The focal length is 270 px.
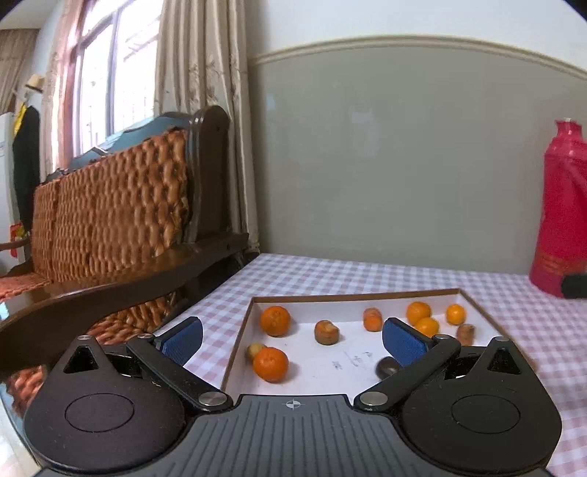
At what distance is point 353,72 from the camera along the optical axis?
543 mm

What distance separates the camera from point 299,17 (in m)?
0.553

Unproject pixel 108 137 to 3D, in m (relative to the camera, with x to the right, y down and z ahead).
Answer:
(-0.951, -0.593, 1.076)

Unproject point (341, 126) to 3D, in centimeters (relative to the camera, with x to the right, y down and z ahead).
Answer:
(11.3, -30.3, 60.0)

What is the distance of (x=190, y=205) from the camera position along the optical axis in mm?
602

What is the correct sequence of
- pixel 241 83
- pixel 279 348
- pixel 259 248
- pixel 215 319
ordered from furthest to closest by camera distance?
pixel 259 248 > pixel 241 83 > pixel 215 319 > pixel 279 348

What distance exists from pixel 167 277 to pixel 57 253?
3.167 feet

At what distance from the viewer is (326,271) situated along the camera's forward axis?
1.955ft

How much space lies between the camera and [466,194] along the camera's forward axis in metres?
0.528

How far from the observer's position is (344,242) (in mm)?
685

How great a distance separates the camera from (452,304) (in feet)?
1.202

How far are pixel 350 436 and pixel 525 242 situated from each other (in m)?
0.706

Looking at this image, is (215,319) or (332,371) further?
(215,319)

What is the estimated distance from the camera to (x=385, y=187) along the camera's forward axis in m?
0.605

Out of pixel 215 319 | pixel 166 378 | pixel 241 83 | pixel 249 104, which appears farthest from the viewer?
pixel 249 104

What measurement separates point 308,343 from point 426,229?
0.418m

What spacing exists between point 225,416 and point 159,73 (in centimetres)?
92.2

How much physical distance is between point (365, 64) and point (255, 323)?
61.2cm

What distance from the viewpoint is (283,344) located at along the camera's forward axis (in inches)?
13.93

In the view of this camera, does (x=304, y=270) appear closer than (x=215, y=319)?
No

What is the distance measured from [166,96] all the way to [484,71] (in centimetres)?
86.7

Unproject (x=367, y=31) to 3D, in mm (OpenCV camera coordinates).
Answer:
(185, -560, 506)

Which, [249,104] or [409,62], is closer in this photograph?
[409,62]
